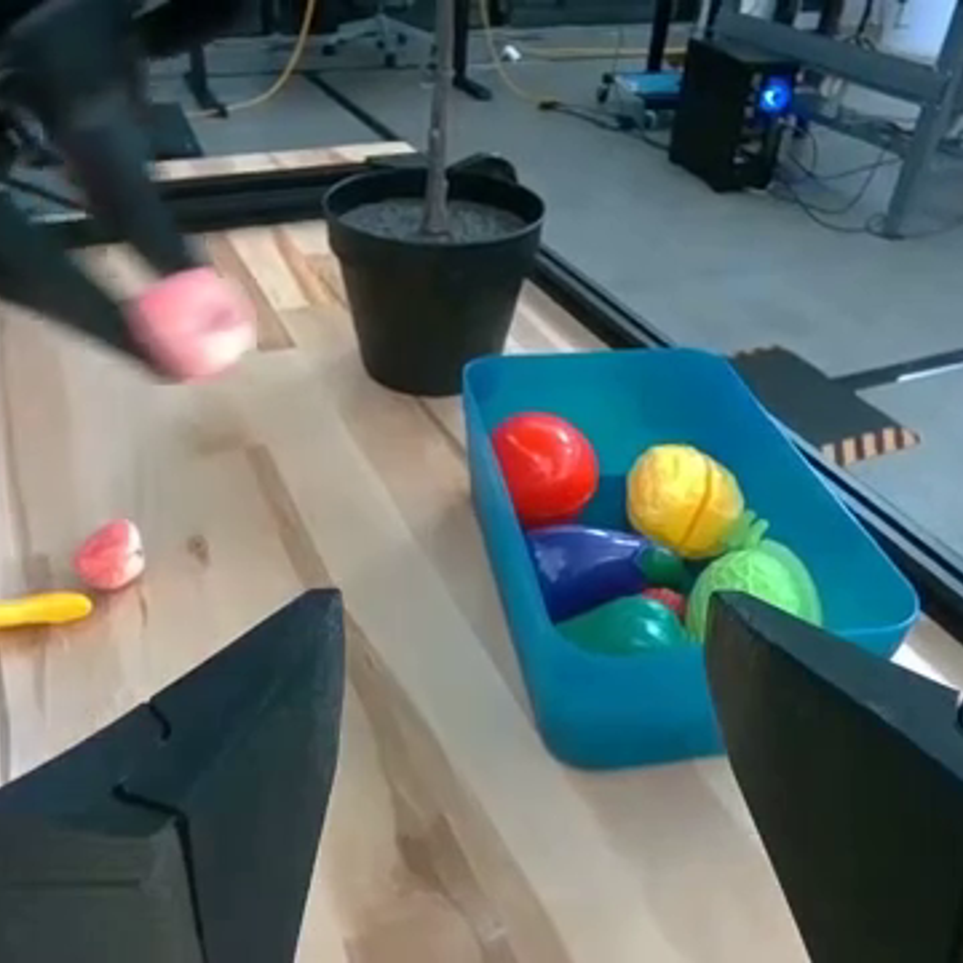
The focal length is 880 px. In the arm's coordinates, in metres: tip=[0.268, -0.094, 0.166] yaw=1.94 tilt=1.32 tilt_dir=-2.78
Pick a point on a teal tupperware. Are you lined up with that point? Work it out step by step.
Teal tupperware: pixel (643, 715)
Going straight down, the gripper lands: below the image
Offset right in the image ≈ 0.054 m
Offset up in the image ≈ 0.108 m
Image right, in the arm's axes = (cos(yaw), sin(yaw)) = (cos(1.94), sin(1.94)) = (-0.361, 0.933)
Image up, in the arm's axes = (-sin(yaw), cos(yaw)) = (-0.933, -0.361)
Move = offset right * image right + offset up * image up = 0.054 * (-0.361, 0.933) + 0.108 * (-0.933, -0.361) = (-0.120, 0.011) m
Goal = tip + move = (0.268, -0.094) + (-0.120, 0.011) = (0.148, -0.083) m
Length of the move = sqrt((-0.120)^2 + 0.011^2) = 0.121 m
Lined up (within 0.02 m)? 0.121 >= 0.02, so no
